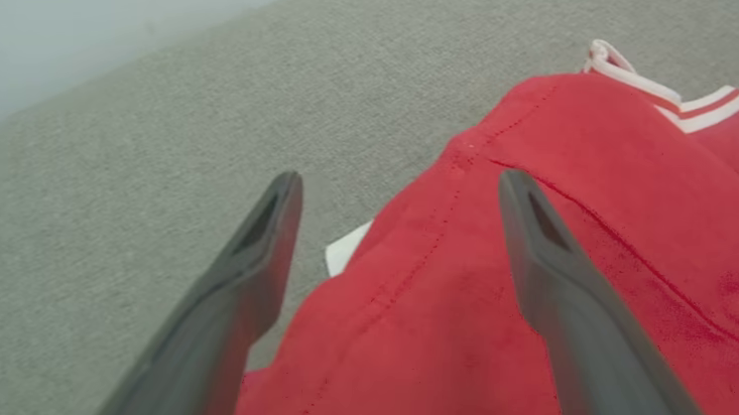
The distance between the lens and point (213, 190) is 229 mm.
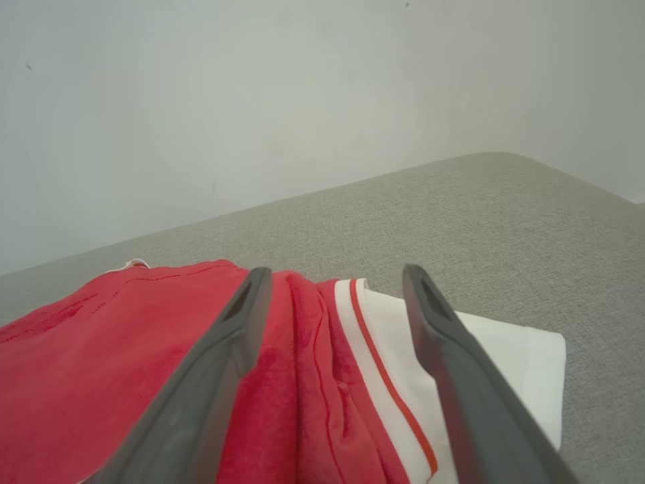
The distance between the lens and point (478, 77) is 566 mm.
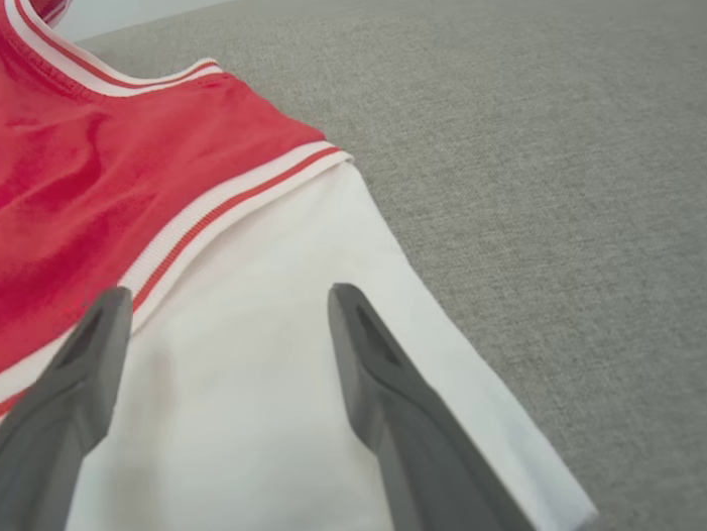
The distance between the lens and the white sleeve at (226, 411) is 116 mm.
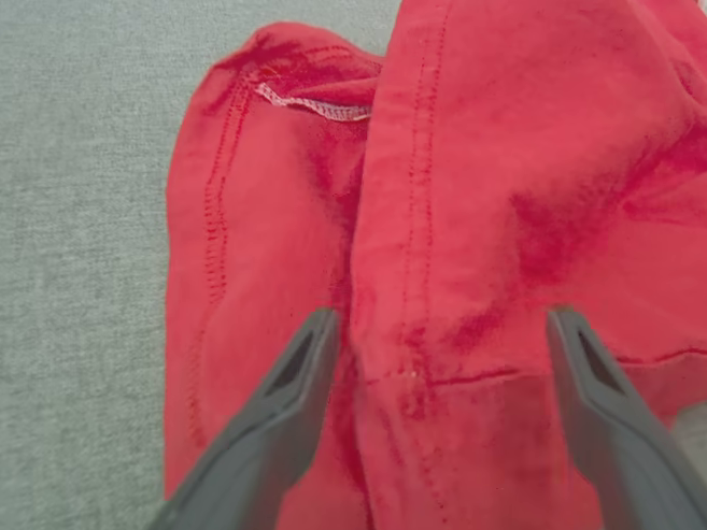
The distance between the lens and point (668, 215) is 183 mm.
